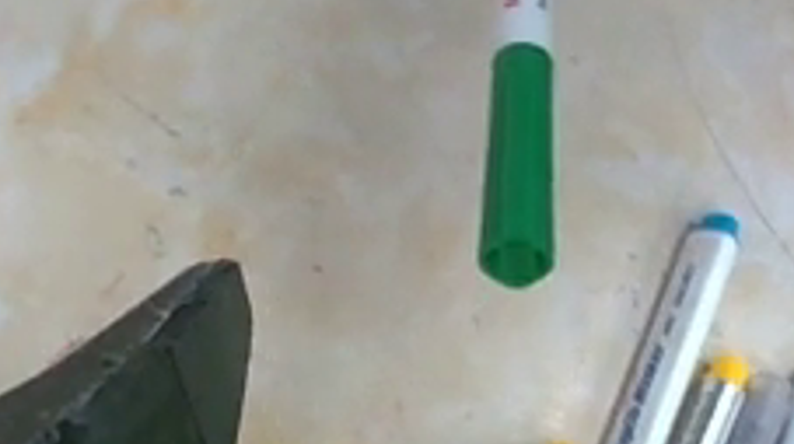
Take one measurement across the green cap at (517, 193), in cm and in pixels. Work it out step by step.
Real span ≈ 4.3 cm
Edges: (517, 43), (517, 288)
Span in pixels = 288 − 43 = 245 px
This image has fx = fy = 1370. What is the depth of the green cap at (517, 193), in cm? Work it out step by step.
Distance = focal length × real span ÷ span in pixels = 1370 × 4.3 ÷ 245 = 24.0 cm
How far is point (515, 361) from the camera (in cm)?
32.2
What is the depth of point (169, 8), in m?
0.326
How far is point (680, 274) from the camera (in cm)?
33.7
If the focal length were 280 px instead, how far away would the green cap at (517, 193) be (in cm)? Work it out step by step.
Distance = focal length × real span ÷ span in pixels = 280 × 4.3 ÷ 245 = 4.9 cm
